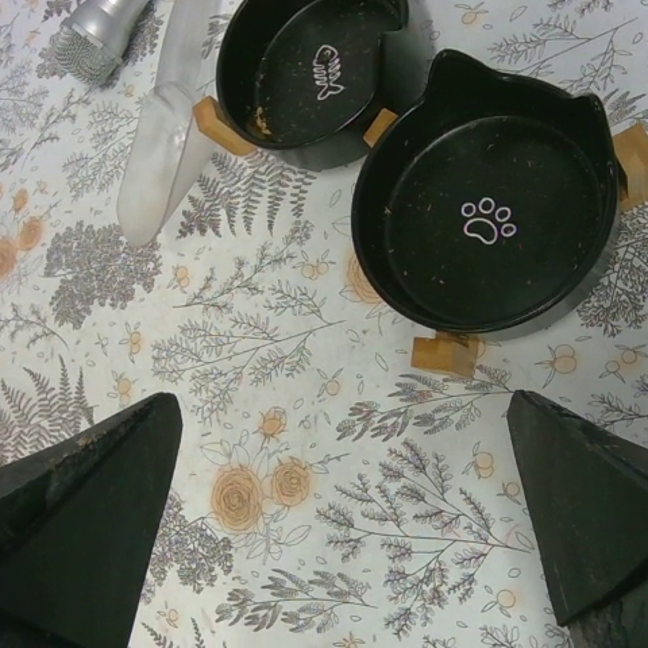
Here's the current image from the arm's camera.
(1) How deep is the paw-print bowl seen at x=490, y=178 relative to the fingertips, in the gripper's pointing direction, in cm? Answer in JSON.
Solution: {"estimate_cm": 17.6}
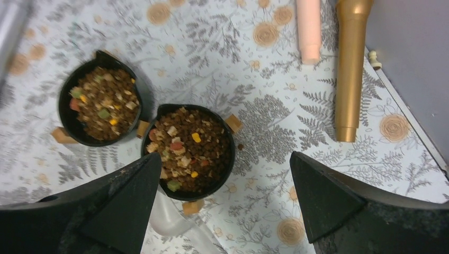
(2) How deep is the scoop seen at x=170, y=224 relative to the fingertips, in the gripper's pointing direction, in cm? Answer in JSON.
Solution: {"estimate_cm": 1.6}
